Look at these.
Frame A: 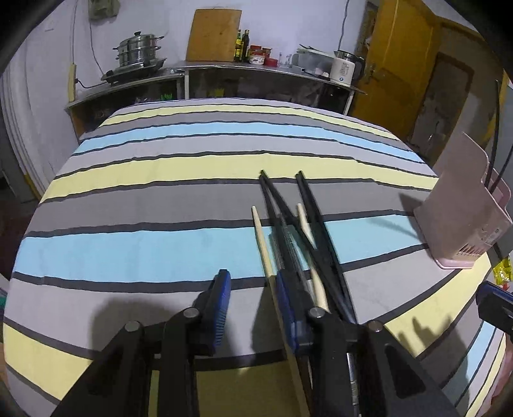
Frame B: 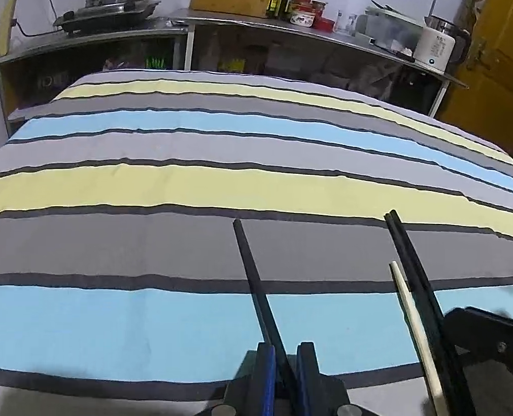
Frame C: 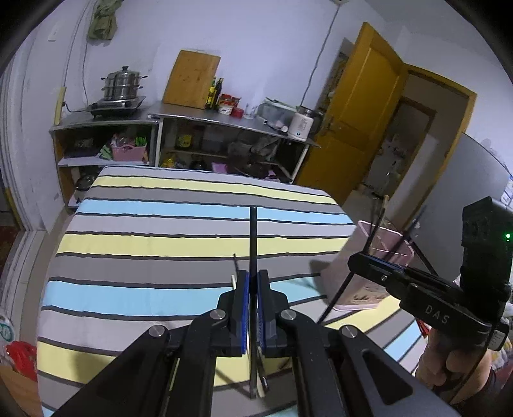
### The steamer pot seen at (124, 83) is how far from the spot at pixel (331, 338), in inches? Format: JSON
{"result_in": 53.1}

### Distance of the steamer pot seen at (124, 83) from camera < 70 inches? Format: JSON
{"result": true}

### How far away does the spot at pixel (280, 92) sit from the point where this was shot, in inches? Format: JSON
{"result_in": 54.2}

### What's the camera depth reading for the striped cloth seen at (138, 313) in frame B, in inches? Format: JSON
{"result_in": 4.9}

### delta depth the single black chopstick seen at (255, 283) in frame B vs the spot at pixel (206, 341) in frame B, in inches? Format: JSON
{"result_in": 1.1}

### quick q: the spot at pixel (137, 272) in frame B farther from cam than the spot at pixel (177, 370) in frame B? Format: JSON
{"result": true}

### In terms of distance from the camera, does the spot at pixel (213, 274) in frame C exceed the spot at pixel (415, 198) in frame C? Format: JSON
{"result": false}

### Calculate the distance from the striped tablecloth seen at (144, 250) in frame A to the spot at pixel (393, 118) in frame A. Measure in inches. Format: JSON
{"result_in": 76.2}

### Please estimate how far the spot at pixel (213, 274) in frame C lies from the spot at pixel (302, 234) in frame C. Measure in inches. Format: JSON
{"result_in": 9.7}

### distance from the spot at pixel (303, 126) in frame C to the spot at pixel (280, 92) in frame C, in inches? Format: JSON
{"result_in": 19.5}

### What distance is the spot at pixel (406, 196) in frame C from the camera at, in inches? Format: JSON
{"result_in": 89.4}

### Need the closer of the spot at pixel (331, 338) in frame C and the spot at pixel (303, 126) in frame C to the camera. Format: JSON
{"result": "spot at pixel (331, 338) in frame C"}

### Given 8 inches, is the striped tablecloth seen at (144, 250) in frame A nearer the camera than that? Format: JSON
{"result": true}

